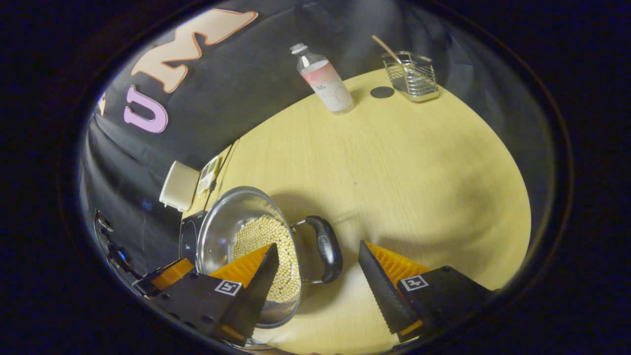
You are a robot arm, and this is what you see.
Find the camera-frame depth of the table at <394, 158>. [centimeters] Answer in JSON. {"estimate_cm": 20.7}
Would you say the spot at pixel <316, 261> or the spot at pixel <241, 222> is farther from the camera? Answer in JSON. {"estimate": "spot at pixel <241, 222>"}
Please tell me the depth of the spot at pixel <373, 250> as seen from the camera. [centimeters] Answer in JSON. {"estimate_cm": 12.1}
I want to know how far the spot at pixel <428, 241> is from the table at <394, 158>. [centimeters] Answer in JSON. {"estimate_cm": 13.7}
